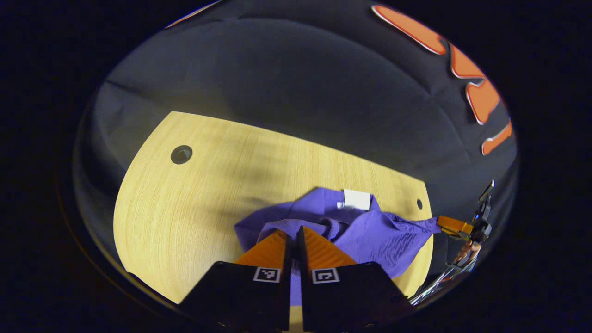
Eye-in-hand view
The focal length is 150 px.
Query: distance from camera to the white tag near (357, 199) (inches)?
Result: Approximately 14.8 inches.
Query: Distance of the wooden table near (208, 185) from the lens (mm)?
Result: Approximately 291 millimetres.
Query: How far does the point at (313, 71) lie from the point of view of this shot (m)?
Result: Approximately 0.192 metres.
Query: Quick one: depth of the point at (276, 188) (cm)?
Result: Approximately 34.0 centimetres.
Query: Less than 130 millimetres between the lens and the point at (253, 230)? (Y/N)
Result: N.
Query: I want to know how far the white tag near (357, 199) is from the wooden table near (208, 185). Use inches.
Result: Approximately 15.0 inches.
